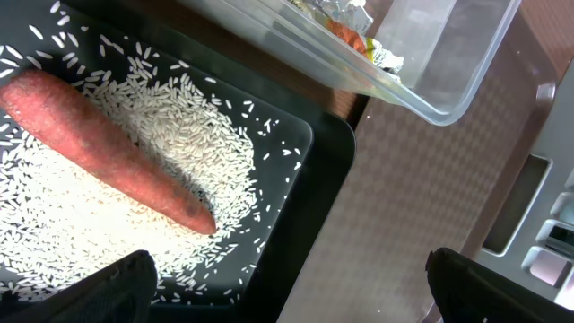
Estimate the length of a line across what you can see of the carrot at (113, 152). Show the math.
True size ≈ 2.5 cm
Edge pixels: (96, 177), (125, 135)
Apparent size = √((125 − 96)² + (177 − 135)²) = 51 px
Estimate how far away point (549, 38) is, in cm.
35.8
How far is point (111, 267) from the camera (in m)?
0.08
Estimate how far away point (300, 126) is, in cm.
22.2
